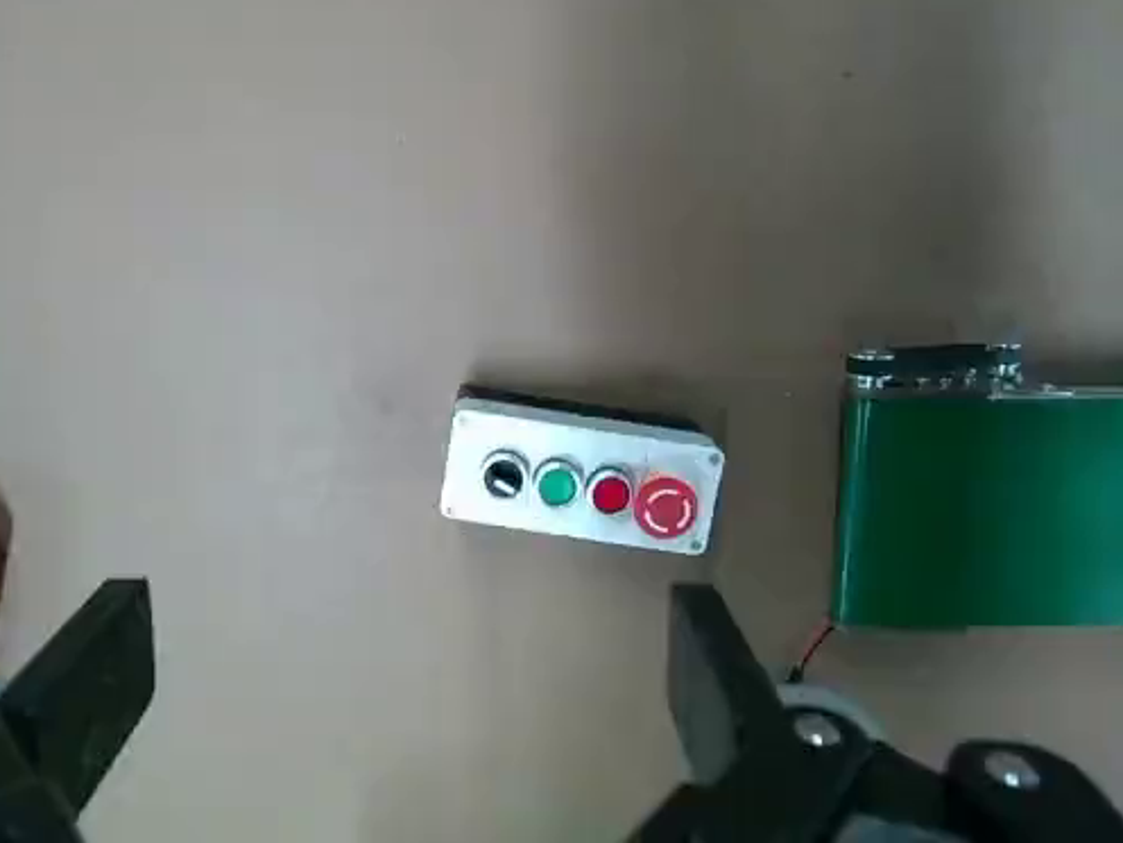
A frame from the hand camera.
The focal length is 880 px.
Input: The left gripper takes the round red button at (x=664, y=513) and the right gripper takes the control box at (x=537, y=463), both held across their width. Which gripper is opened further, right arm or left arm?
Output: right arm
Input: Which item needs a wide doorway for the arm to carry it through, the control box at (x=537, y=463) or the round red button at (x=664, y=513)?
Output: the control box
